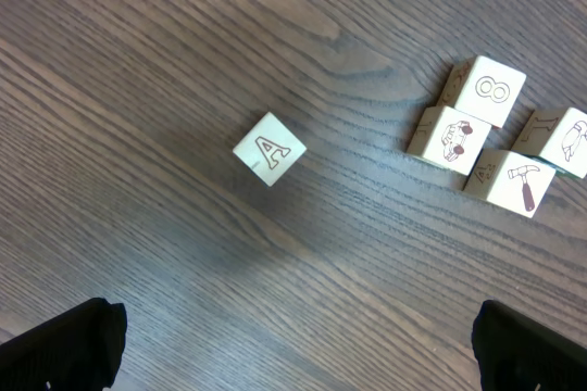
> Is the gripper currently to the right of the lettered cube at pixel x=563, y=137, so that it must move left?
no
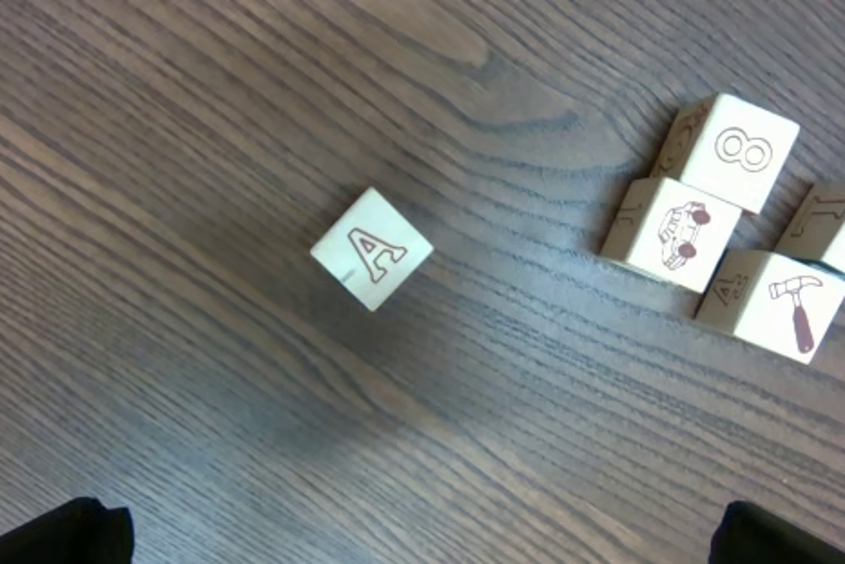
> Is the gripper currently to the right of the cream cube at pixel x=673, y=227, so that it must move left?
no
